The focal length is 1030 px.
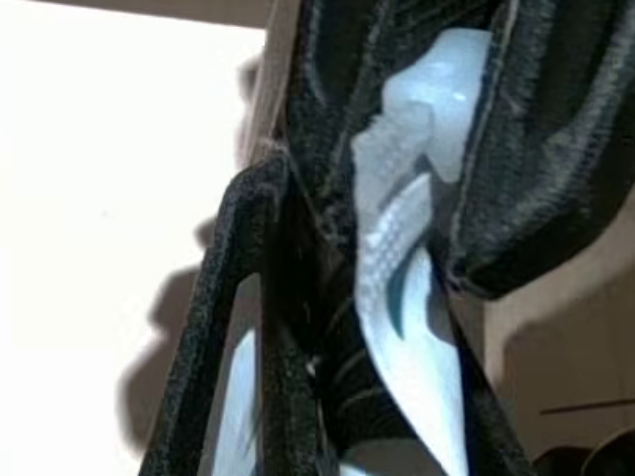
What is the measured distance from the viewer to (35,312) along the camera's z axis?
0.786 feet

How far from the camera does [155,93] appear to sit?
283 mm

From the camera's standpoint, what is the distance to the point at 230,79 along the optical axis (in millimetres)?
291

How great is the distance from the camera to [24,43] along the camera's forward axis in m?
0.283
